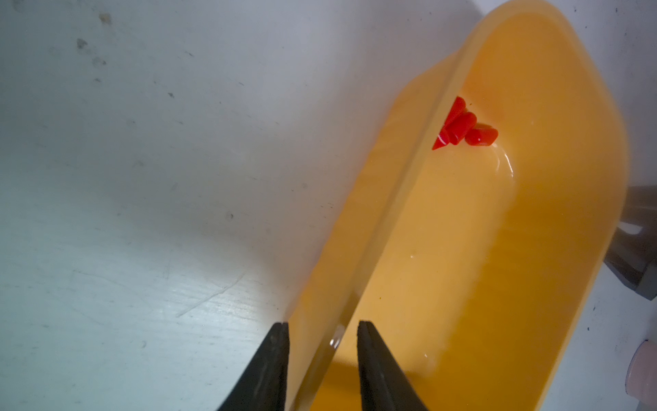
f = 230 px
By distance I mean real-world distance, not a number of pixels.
- far object the point at column 198, row 367 vs the point at column 486, row 101: the point at column 486, row 101
- the point at column 198, row 367 to the point at column 486, row 101 dist: 241 millimeters
- deeper object, the point at column 379, row 288 vs the point at column 248, row 272: the point at column 379, row 288
- depth reading for the point at column 391, row 62: 147 millimeters
